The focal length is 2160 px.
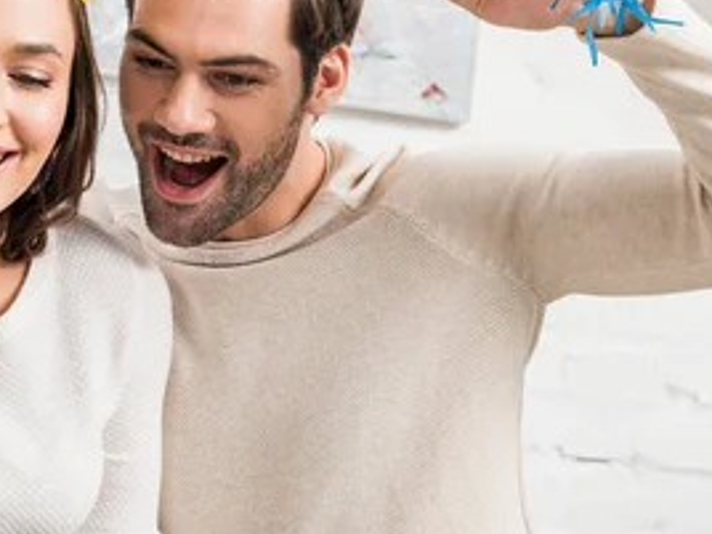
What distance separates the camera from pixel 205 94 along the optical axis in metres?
2.11

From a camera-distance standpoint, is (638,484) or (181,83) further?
(638,484)

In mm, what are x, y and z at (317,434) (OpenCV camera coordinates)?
(-37, 161, 2076)

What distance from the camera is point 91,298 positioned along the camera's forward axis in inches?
80.3

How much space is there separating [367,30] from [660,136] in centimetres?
49

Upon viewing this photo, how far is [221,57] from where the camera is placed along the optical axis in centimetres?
211

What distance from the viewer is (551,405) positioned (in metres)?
3.35

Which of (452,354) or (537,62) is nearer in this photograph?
(452,354)

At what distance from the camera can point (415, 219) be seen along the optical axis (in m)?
2.17

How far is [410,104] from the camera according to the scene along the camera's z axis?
326 cm

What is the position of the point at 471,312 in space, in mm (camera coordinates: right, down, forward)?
(115, 45, 2153)

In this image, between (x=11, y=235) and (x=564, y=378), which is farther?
(x=564, y=378)

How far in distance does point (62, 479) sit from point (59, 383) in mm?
103

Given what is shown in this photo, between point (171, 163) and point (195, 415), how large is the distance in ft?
0.82

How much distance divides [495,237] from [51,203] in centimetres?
45

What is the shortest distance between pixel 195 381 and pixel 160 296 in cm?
9

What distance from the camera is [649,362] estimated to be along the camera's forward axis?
3372 mm

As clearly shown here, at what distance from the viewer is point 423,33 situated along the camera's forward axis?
3263mm

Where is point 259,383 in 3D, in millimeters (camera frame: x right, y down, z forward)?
(-94, 113, 2096)

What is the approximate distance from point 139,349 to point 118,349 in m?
0.02

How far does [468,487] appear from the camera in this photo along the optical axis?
82.6 inches
